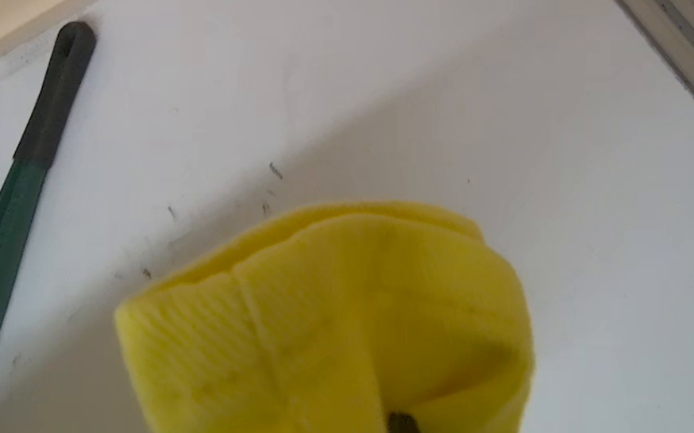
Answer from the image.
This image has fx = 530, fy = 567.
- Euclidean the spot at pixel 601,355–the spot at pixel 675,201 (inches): 3
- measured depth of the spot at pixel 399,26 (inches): 13
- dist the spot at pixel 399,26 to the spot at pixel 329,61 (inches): 2
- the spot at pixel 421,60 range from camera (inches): 13
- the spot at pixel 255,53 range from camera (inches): 14
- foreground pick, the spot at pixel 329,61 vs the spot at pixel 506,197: spot at pixel 506,197
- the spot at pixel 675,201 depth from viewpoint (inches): 11
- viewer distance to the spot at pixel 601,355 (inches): 11
